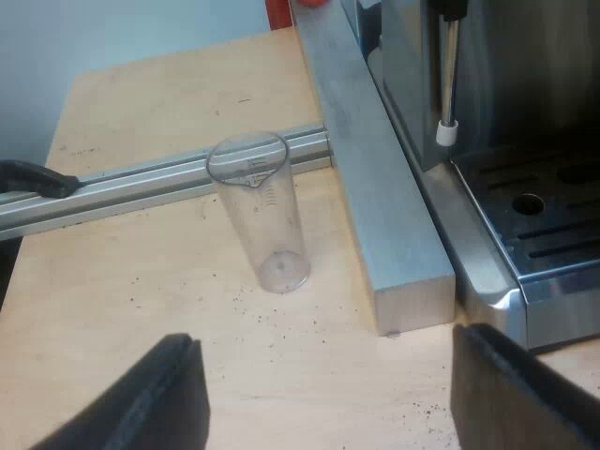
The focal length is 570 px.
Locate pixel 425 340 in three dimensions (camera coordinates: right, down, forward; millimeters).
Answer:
(78, 67, 377)

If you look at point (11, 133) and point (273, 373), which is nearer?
point (273, 373)

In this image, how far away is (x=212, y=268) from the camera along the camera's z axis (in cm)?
45.4

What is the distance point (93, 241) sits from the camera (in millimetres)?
500

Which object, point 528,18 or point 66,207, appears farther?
point 66,207

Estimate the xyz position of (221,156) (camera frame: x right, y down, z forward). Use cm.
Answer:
(-5.5, -5.4, 36.8)

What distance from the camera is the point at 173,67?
69.5 cm

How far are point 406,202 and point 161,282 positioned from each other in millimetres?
202

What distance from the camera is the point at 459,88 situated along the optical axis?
36.7cm

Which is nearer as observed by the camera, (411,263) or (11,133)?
(411,263)

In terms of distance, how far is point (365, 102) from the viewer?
0.490 metres

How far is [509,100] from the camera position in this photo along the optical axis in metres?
0.381

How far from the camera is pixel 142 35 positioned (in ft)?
2.734

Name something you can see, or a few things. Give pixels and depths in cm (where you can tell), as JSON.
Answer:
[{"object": "wand", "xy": [450, 75], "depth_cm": 35.4}, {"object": "glass", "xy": [260, 211]}, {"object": "rail", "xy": [150, 183], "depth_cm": 50.8}, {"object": "machine", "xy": [422, 95], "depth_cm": 38.2}, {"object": "bar", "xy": [375, 187], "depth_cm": 41.2}, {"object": "table", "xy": [140, 308], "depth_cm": 43.7}]

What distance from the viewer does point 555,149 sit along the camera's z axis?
1.300 feet

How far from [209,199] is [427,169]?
205 mm

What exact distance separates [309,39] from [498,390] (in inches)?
21.42

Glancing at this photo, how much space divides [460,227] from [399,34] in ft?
0.492
